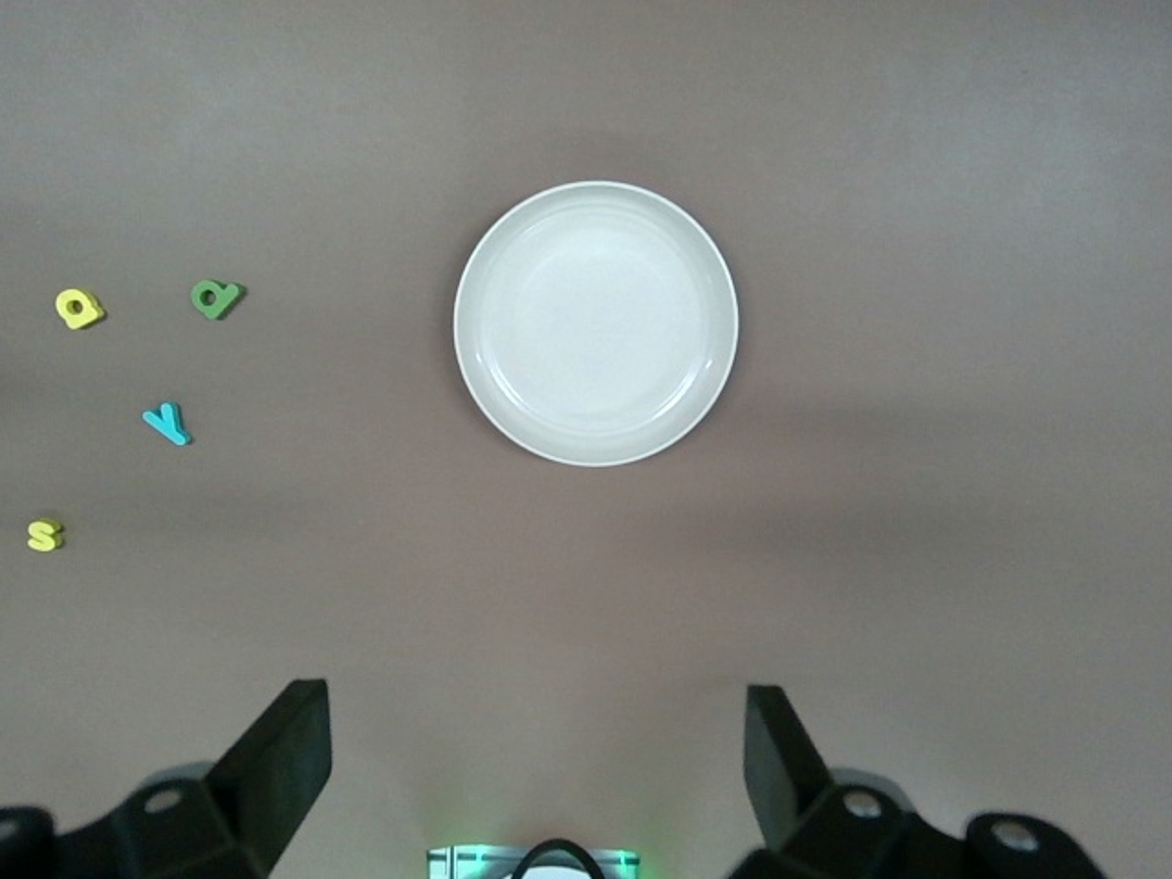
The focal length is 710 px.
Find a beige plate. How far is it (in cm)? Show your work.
Position in the image: (594, 323)
Edge pixels: (453, 324), (738, 324)
Size in pixels = 738 - 453 = 285 px
Physical size: about 19.9 cm
Distance = focal length * physical size / size in pixels = 710 * 19.9 / 285 = 49.6 cm
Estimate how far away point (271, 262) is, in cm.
49.9
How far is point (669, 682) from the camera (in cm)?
59.9
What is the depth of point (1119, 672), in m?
0.603
